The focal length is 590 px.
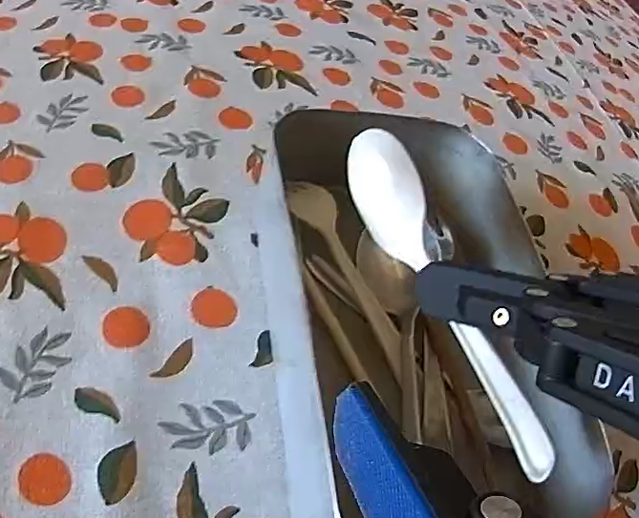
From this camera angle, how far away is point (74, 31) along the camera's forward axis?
1.198 feet

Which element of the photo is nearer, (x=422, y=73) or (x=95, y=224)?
(x=95, y=224)

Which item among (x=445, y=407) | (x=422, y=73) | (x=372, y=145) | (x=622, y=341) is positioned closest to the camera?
(x=622, y=341)

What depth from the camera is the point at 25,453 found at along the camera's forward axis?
197mm

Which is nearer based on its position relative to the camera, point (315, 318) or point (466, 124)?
point (315, 318)

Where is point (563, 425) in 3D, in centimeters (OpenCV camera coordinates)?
(10.8, 6.9, 23.0)

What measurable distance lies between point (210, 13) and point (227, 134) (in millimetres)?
143

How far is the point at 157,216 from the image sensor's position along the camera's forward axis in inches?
11.21

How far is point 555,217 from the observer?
373 mm

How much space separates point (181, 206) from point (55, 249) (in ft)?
0.223

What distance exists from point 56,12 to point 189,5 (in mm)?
103

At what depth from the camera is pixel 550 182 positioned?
39.6 centimetres

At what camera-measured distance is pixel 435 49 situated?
0.467 meters

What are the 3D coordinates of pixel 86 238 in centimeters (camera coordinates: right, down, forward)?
(-11.1, -0.9, 26.5)

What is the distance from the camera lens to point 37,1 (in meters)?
0.381

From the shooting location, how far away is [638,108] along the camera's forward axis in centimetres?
52.7

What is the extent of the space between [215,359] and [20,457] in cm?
9.2

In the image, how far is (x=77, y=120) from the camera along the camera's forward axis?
31.2 cm

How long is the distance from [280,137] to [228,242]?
58 millimetres

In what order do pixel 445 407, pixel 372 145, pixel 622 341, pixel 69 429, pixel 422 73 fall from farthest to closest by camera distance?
pixel 422 73, pixel 445 407, pixel 372 145, pixel 69 429, pixel 622 341

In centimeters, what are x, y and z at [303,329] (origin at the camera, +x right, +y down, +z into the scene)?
(-0.5, 2.5, 20.6)

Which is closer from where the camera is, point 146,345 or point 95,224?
point 146,345

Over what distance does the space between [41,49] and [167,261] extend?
0.649ft
